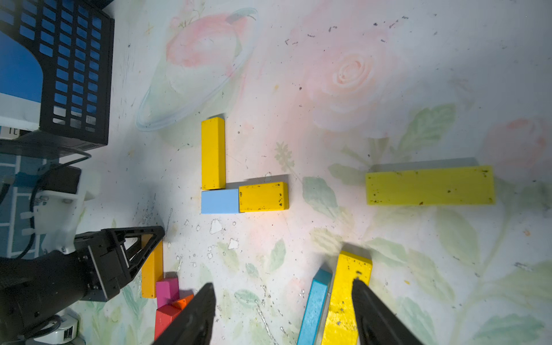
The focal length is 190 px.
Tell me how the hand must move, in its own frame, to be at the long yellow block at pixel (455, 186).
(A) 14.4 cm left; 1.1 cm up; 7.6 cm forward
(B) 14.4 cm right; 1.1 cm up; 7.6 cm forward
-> B
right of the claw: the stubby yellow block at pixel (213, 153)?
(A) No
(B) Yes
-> A
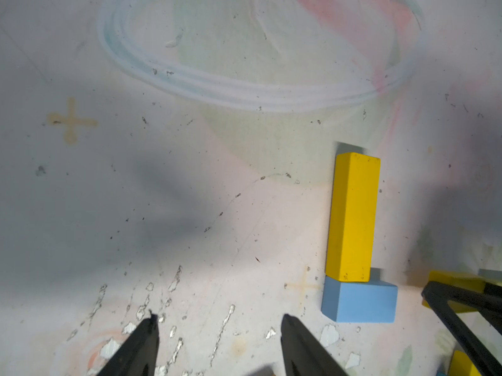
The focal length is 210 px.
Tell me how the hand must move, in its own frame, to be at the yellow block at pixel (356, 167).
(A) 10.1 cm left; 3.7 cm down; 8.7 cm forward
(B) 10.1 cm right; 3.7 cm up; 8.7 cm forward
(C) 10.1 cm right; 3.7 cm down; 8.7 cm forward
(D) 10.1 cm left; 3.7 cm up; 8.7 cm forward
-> B
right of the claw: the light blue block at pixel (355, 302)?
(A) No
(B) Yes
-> B
